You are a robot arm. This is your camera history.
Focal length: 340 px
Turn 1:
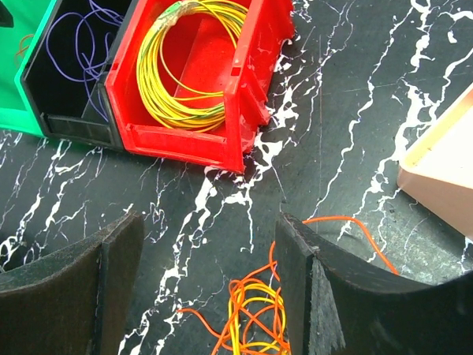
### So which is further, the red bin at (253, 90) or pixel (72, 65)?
Pixel (72, 65).

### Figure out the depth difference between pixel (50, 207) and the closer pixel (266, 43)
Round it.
About 0.09 m.

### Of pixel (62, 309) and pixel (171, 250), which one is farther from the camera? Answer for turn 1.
Pixel (171, 250).

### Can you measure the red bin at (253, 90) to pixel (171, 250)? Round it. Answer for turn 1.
About 0.15 m.

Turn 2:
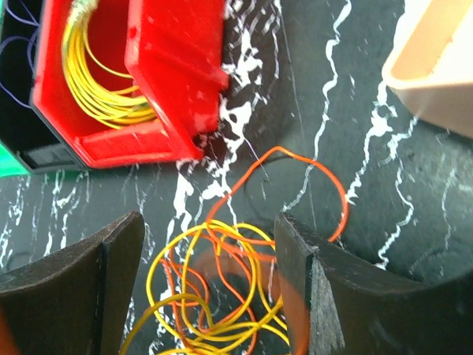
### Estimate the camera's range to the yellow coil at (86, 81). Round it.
About 0.24 m.

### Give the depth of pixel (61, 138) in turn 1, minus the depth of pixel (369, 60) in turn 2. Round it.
0.18 m.

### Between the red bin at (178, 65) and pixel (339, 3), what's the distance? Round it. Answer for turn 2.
About 0.10 m.

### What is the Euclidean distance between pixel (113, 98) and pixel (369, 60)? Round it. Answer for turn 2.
About 0.16 m.

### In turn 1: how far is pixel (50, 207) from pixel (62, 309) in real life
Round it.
About 0.34 m.

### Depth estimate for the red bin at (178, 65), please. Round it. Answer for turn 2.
About 0.19 m.

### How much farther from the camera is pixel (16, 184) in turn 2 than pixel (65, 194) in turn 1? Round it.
0.09 m.

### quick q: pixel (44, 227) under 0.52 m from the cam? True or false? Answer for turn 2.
True.

